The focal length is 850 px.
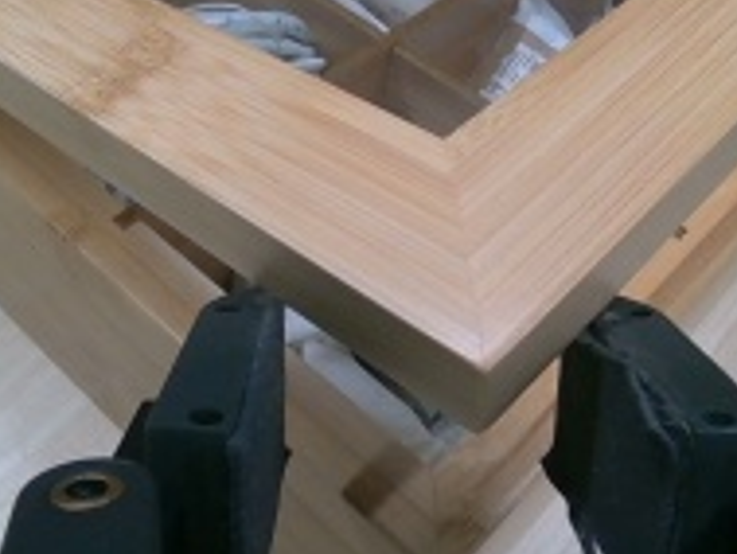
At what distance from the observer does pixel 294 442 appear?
0.416 feet

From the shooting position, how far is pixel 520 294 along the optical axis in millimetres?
85

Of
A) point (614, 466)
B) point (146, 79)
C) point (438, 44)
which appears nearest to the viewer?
point (614, 466)

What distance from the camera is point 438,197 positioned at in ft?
0.30

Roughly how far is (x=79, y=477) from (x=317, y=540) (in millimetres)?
79

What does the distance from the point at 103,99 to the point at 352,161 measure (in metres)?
0.03

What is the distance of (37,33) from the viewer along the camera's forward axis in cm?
11.7

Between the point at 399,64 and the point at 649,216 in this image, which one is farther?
the point at 399,64

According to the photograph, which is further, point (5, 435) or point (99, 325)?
point (5, 435)

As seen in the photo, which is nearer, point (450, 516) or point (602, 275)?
point (602, 275)

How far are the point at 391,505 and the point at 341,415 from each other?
0.051ft

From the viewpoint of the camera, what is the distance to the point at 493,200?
9.2 cm

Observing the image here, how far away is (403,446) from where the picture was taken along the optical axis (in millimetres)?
125

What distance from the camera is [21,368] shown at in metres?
0.21

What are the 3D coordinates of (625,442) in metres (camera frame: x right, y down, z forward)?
(0.025, 0.016, 0.081)

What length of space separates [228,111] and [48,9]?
0.04 m

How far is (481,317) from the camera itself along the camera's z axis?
3.26 inches

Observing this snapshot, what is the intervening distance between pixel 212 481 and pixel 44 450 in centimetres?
14.3

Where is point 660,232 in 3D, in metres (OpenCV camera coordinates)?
(0.034, -0.005, 0.099)

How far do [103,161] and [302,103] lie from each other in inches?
1.13

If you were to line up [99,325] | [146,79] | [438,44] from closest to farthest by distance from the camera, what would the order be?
[146,79] → [99,325] → [438,44]

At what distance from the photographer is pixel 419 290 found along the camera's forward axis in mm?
85

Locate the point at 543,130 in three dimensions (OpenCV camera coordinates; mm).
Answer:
(20, -17, 99)
